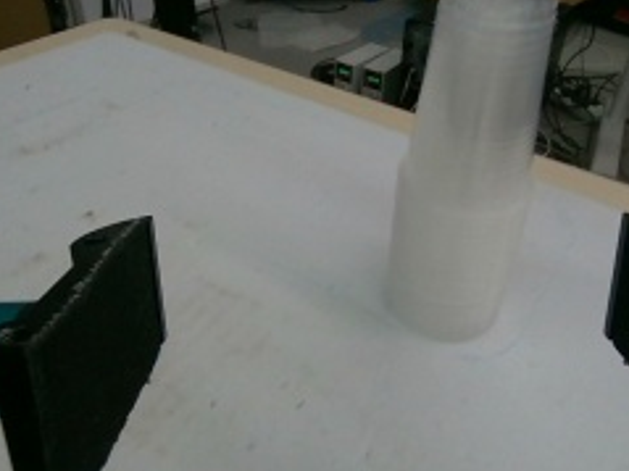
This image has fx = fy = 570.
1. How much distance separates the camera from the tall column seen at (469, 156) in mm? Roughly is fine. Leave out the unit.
261
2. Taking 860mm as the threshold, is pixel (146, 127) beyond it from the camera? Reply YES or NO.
NO
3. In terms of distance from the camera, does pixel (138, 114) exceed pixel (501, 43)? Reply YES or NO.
YES
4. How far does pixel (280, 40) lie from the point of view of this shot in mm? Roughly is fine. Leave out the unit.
2494
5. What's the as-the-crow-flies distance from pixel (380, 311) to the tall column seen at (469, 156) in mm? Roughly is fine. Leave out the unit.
120
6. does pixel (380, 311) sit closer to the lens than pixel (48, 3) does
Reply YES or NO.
YES
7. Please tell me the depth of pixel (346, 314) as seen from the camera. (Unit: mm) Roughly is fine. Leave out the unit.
341
